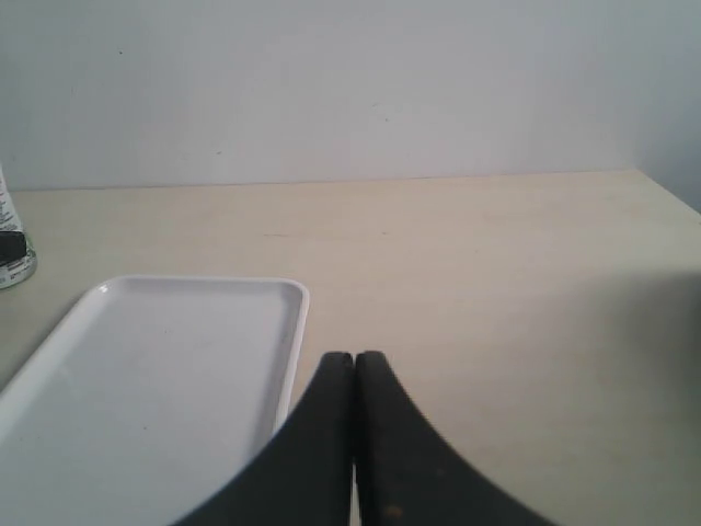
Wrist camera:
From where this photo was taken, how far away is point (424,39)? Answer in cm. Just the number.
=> 59.9
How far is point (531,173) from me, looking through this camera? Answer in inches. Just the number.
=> 27.6
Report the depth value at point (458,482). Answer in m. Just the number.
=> 0.070
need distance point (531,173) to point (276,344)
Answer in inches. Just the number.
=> 17.4
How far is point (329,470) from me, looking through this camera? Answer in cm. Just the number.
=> 7.3
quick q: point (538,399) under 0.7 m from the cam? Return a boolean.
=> True
